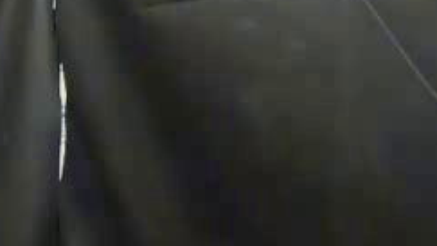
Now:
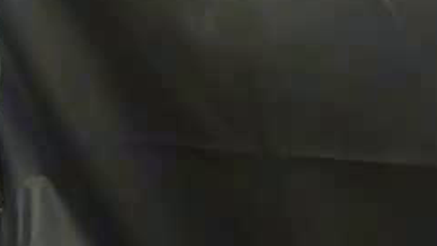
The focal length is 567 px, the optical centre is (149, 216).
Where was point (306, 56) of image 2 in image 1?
[378, 180]
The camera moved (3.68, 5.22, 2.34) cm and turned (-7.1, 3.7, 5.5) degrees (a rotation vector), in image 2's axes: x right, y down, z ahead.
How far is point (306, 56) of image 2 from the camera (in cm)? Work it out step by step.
Same point in image 1: (378, 180)
Lens distortion: too large to triangulate
Depth by eye ≈ 55.3 cm
